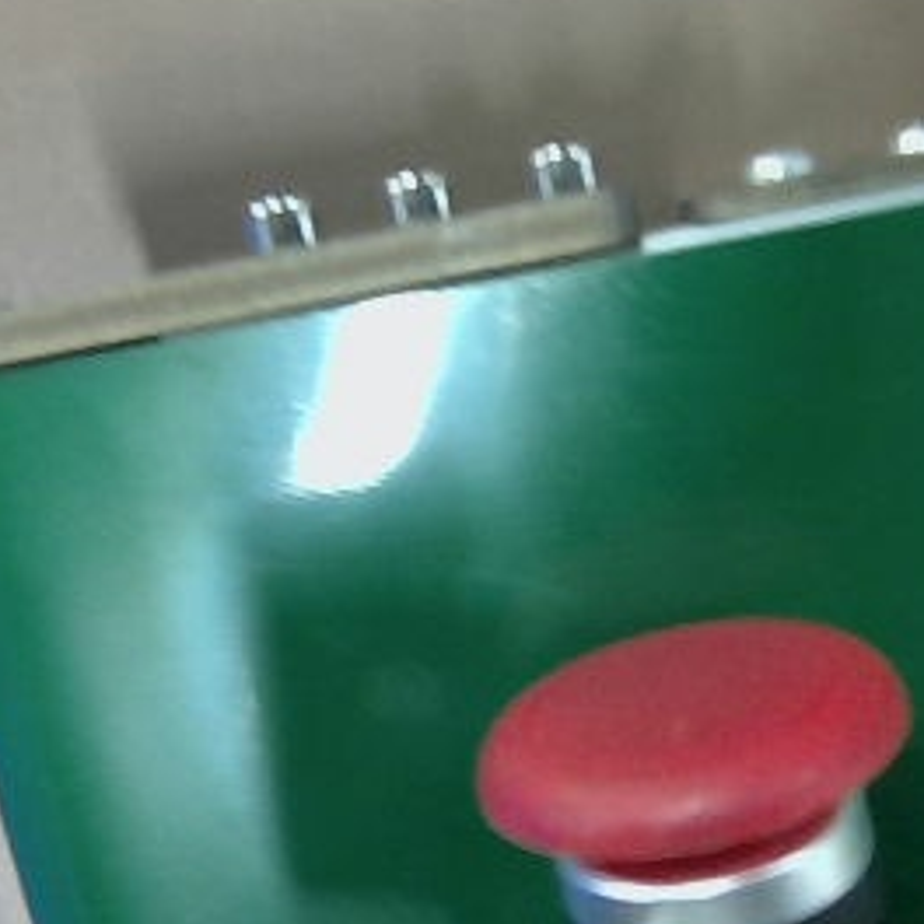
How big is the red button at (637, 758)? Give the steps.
Real span ~ 4.2 cm
Opposite edges: (482, 784), (906, 714)
Span in pixels = sqrt((906 - 482)**2 + (784 - 714)**2) = 430 px
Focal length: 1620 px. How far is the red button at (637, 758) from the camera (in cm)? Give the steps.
Depth = focal length * real span / span in pixels = 1620 * 4.2 / 430 = 15.8 cm
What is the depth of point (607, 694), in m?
0.159
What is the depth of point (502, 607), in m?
0.165
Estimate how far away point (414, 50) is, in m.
0.219
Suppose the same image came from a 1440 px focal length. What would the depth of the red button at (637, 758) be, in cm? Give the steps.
Depth = focal length * real span / span in pixels = 1440 * 4.2 / 430 = 14.1 cm
